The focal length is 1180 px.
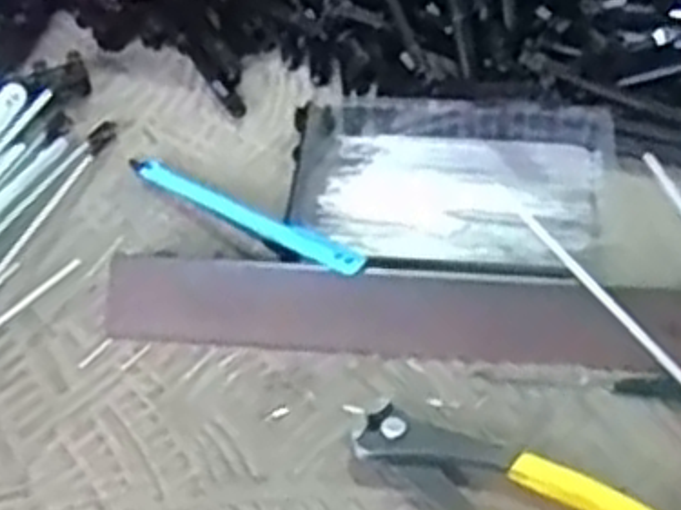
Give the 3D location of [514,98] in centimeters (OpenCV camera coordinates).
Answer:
(8.6, -7.7, 58.1)

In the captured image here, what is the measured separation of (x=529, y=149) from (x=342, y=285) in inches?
5.38

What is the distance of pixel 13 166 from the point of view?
1.860ft

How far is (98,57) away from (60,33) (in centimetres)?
3.3

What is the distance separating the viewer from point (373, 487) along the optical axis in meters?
0.460

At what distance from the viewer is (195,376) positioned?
501 mm

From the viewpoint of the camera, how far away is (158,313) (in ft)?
1.701

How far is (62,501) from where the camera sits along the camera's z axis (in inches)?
18.08

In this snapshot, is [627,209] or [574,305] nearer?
[574,305]

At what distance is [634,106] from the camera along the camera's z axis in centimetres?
59.7

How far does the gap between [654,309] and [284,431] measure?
0.165 meters

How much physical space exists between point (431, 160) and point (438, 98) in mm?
36

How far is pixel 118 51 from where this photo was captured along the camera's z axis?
2.204 ft

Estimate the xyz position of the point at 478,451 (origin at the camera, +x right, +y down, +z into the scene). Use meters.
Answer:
(0.053, 0.076, 0.456)

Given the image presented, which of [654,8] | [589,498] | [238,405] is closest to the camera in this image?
[589,498]

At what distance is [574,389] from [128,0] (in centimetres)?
31.8

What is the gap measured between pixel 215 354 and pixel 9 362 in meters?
0.087

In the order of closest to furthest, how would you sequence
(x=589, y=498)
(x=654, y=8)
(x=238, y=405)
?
(x=589, y=498), (x=238, y=405), (x=654, y=8)

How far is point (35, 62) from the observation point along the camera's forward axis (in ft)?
2.142

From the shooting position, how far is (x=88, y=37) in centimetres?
67.8

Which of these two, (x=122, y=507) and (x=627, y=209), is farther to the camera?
(x=627, y=209)

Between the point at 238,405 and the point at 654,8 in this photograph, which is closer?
the point at 238,405

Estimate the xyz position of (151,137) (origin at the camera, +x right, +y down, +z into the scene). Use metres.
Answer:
(-0.099, -0.062, 0.623)
